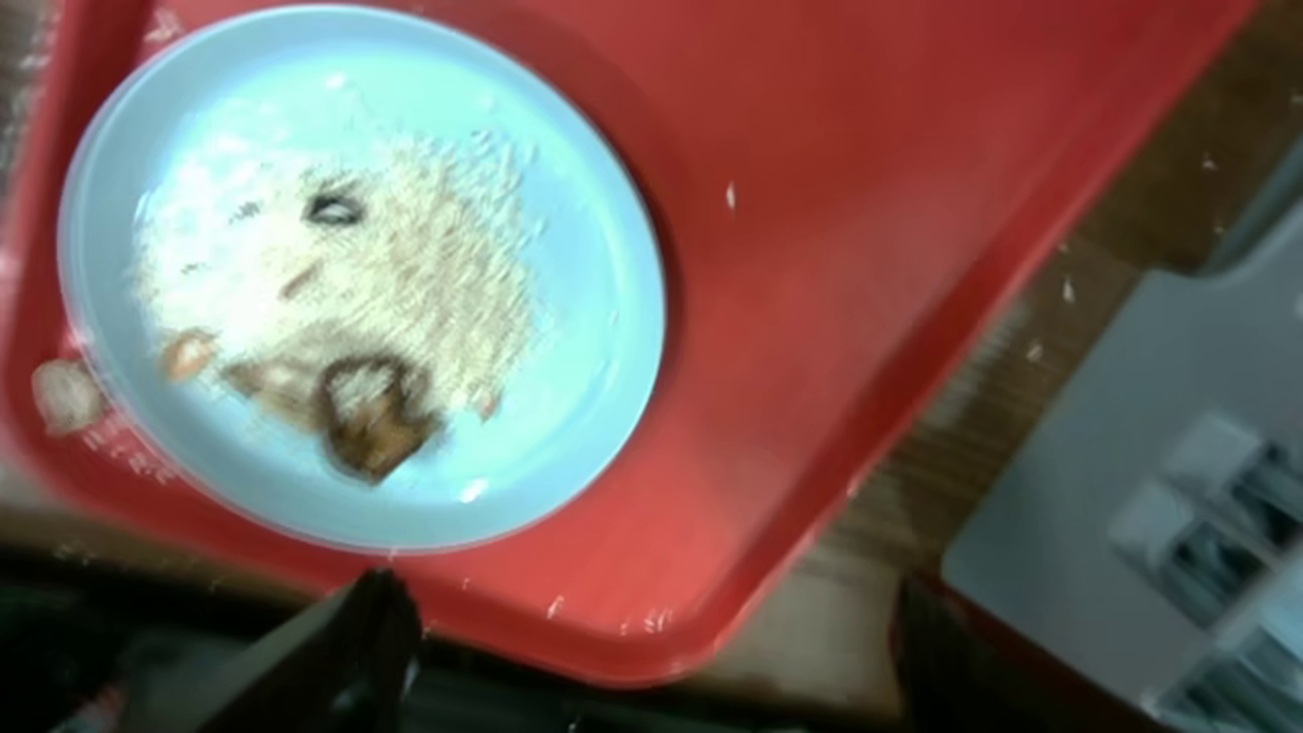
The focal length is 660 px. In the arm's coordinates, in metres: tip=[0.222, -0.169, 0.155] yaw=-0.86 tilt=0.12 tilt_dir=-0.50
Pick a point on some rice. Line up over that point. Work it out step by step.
Rice: pixel (400, 284)
Going straight down, the gripper lands at: (604, 293)
Offset right in the picture ≈ -0.070 m
Offset up in the picture ≈ 0.005 m
Picture right, in the arm's axes = (cos(yaw), sin(yaw)) = (cos(-0.86), sin(-0.86)) = (0.652, -0.758)
Picture up, in the arm's axes = (-sin(yaw), cos(yaw)) = (0.758, 0.652)
Move = offset right × picture right + offset up × picture up = -0.070 × (0.652, -0.758) + 0.005 × (0.758, 0.652) = (-0.042, 0.056) m
New position = tip + move = (0.222, -0.169) + (-0.042, 0.056) = (0.180, -0.113) m
Distance to move = √((-0.042)² + 0.056²) = 0.070 m
Lined up to begin with (within 0.02 m)? 0.070 ≥ 0.02, so no
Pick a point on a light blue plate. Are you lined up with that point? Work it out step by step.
Light blue plate: pixel (259, 80)
Going straight down, the gripper lands at: (604, 293)
Offset right in the picture ≈ -0.099 m
Offset up in the picture ≈ 0.068 m
Picture right, in the arm's axes = (cos(yaw), sin(yaw)) = (cos(-0.86), sin(-0.86)) = (0.652, -0.758)
Picture up, in the arm's axes = (-sin(yaw), cos(yaw)) = (0.758, 0.652)
Move = offset right × picture right + offset up × picture up = -0.099 × (0.652, -0.758) + 0.068 × (0.758, 0.652) = (-0.013, 0.119) m
New position = tip + move = (0.222, -0.169) + (-0.013, 0.119) = (0.209, -0.050) m
Distance to move = √((-0.013)² + 0.119²) = 0.120 m
Lined up (within 0.02 m)? 0.120 ≥ 0.02, so no
